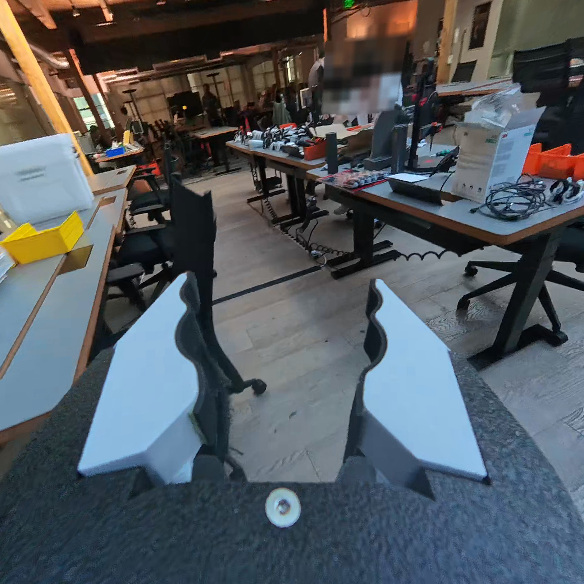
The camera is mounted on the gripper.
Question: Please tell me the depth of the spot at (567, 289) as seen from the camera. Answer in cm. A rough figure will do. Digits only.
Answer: 170

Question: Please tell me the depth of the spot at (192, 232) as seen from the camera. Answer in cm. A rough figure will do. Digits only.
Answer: 82

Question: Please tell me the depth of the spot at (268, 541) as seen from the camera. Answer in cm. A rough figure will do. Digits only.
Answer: 4

